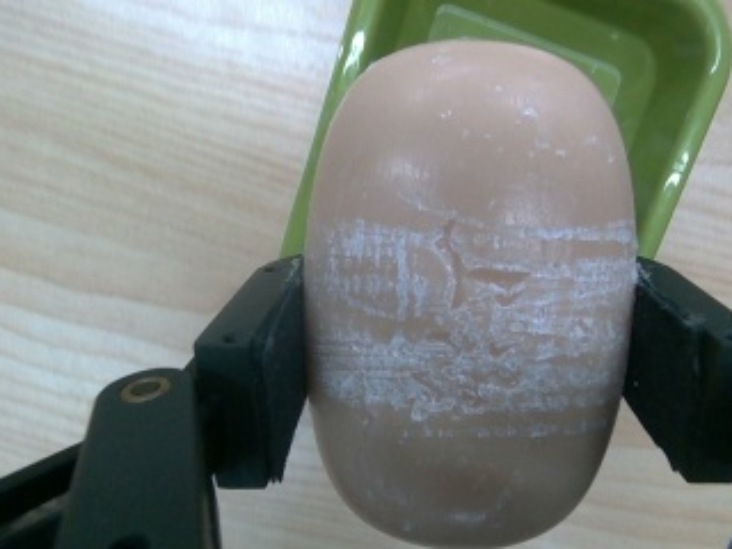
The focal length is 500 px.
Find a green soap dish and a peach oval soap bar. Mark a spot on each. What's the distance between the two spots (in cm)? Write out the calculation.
Green soap dish: pixel (648, 46), depth ≈ 13.9 cm
Peach oval soap bar: pixel (470, 248), depth ≈ 6.7 cm
Gap across the image ≈ 8.2 cm
Depth gap = 13.9 - 6.7 = 7.2 cm
Straight-line distance = sqrt(gap across the image^2 + depth gap^2) = sqrt(8.2^2 + 7.2^2) = 10.9 cm
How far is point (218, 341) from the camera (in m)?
0.064
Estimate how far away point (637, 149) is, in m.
0.145
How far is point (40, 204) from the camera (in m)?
0.154
